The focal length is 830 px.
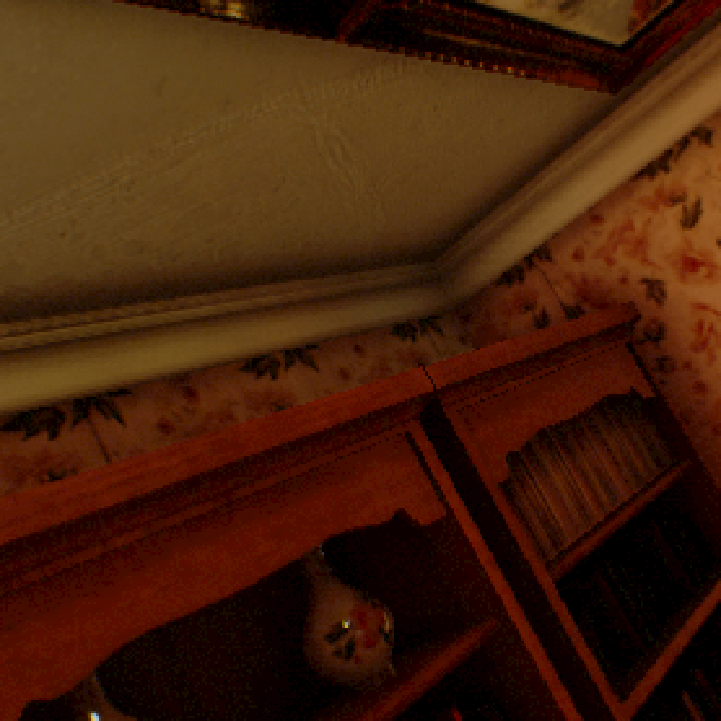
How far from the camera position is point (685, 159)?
3012 millimetres

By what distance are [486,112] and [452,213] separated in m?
0.77

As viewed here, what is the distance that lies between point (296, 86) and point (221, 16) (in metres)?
0.47

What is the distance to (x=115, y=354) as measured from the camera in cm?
253

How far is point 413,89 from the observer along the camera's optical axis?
86.9 inches

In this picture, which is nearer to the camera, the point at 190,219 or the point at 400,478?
the point at 400,478

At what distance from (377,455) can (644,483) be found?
1.30 m

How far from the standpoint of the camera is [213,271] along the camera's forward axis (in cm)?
269

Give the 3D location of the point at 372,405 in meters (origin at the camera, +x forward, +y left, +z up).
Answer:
(1.96, -0.04, -0.11)

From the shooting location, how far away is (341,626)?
73.4 inches

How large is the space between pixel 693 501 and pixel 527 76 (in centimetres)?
174

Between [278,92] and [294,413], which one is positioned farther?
[278,92]

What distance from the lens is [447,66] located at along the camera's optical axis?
2174mm

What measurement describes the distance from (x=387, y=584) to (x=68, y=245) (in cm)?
119

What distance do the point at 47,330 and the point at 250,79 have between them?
0.97m

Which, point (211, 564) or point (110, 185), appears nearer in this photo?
point (211, 564)

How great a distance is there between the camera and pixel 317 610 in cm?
192

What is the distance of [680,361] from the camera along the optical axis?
3.16 metres

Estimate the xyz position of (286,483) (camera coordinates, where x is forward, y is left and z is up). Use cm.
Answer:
(179, 15, -26)

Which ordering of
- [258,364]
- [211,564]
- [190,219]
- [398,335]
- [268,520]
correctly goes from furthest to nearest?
[398,335] → [258,364] → [190,219] → [268,520] → [211,564]

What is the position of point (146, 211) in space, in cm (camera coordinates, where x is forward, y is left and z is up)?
(214, 52, 37)

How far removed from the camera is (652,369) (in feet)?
10.6

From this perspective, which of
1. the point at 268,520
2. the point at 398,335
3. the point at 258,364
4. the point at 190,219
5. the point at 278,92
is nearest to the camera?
the point at 268,520
